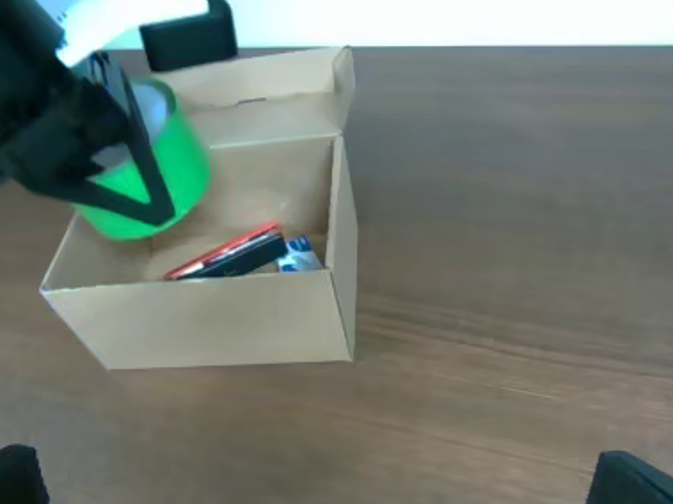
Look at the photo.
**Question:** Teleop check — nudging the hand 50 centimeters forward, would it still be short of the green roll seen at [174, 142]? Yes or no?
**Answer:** No

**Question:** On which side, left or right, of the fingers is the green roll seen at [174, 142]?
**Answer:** Left

